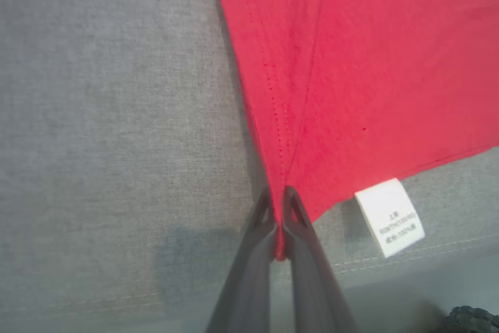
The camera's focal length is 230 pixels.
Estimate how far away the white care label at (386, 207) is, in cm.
11.2
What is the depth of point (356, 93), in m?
0.123
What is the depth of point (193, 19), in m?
0.107
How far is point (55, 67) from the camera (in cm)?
9.0
